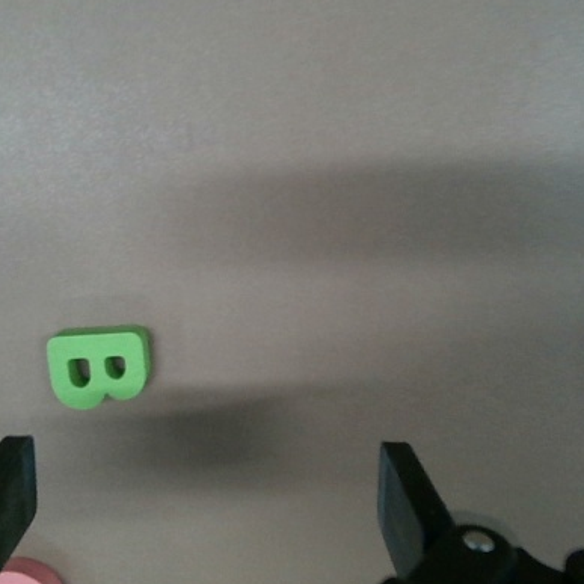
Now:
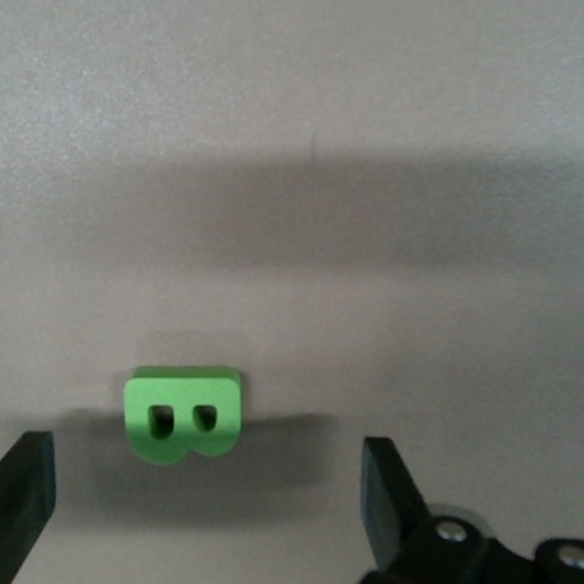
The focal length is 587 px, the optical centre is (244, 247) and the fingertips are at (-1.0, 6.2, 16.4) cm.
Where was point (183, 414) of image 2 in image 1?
[97, 364]
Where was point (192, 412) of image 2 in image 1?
[104, 363]
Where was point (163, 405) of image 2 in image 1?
[80, 358]
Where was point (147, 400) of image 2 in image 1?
[66, 355]
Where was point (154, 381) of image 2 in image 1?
[70, 338]
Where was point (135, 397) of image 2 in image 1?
[55, 353]
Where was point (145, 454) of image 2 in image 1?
[68, 401]
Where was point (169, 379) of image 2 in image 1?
[83, 336]
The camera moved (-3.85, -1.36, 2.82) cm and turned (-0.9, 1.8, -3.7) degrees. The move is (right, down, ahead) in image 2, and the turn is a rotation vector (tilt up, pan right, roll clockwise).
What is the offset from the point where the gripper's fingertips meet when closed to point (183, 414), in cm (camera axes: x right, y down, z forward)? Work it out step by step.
Same point in image 1: (97, 364)
Lens distortion: small
With the camera's turn undone = (97, 364) rotated by (0.9, -1.8, 3.7) degrees = (71, 345)
Parallax in x = 71 − 183 = -112 px
Pixels from centre = 71 − 244 = -173 px
Depth = (focal length × move right − pixels from centre × move ahead) ÷ parallax = (587 × (-3.85) − (-173) × 2.82) ÷ (-112) = (-2259.95 − (-487.86)) ÷ (-112) = -1772.09 ÷ (-112) = 15.8 cm
Right of the camera = (x − centre x) × depth ÷ focal length = (183 − 244) × 15.8 ÷ 587 = -1.6 cm
Down from the camera = (y − centre y) × depth ÷ focal length = (414 − 247) × 15.8 ÷ 587 = 4.5 cm
From the fingertips = (right, down, depth) − fingertips = (-1.6, 4.5, 15.8) − (-1.0, 6.2, 16.4) = (-0.6, -1.7, -0.6) cm
Between the fingers? maybe
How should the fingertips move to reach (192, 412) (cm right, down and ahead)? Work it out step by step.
Same point in image 1: (104, 363)
Lens distortion: small
With the camera's turn undone = (104, 363) rotated by (0.9, -1.8, 3.7) degrees = (78, 344)
Parallax in x = 78 − 192 = -114 px
Pixels from centre = 78 − 244 = -166 px
Depth = (focal length × move right − pixels from centre × move ahead) ÷ parallax = (587 × (-3.85) − (-166) × 2.82) ÷ (-114) = (-2259.95 − (-468.12)) ÷ (-114) = -1791.83 ÷ (-114) = 15.7 cm
Right of the camera = (x − centre x) × depth ÷ focal length = (192 − 244) × 15.7 ÷ 587 = -1.4 cm
Down from the camera = (y − centre y) × depth ÷ focal length = (412 − 247) × 15.7 ÷ 587 = 4.4 cm
From the fingertips = (right, down, depth) − fingertips = (-1.4, 4.4, 15.7) − (-1.0, 6.2, 16.4) = (-0.4, -1.8, -0.7) cm
Between the fingers? no
